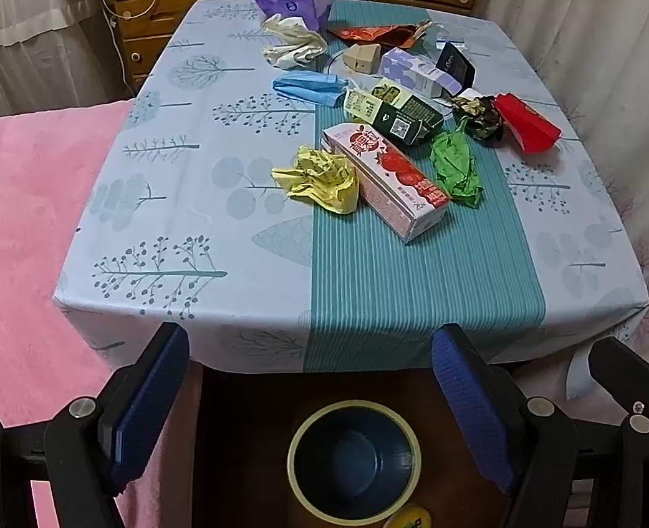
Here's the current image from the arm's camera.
Between the surface at column 462, row 395 and the surface at column 78, row 321, the nearer to the camera turns out to be the surface at column 462, row 395.
Between the surface at column 560, row 384 and the surface at column 313, row 81, the nearer to the camera turns out to be the surface at column 313, row 81.
Between the surface at column 507, row 275 and the surface at column 251, row 19, the nearer to the camera turns out to be the surface at column 507, row 275.
